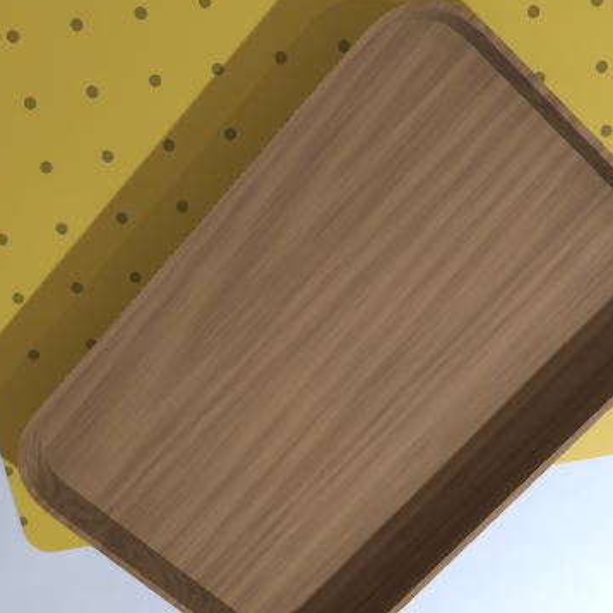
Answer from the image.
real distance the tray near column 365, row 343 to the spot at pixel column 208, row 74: 4.5 inches
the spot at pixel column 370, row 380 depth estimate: 11.7 inches
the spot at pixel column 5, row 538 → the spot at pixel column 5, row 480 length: 1.0 inches
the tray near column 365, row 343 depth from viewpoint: 11.5 inches
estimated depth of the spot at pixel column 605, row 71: 10.9 inches
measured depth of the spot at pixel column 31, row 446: 11.2 inches
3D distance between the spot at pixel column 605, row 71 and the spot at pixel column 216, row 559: 9.5 inches
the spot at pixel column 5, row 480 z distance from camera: 11.9 inches
